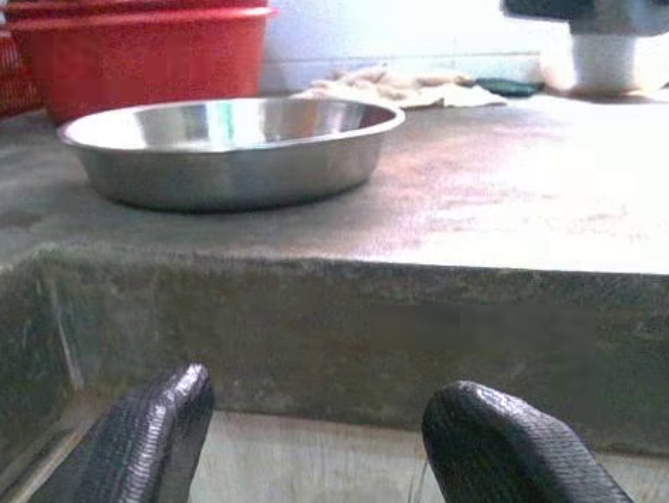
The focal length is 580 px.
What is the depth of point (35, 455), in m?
0.249
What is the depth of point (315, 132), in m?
0.368
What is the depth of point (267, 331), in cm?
23.0
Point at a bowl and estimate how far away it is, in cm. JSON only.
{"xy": [99, 62], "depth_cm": 47.3}
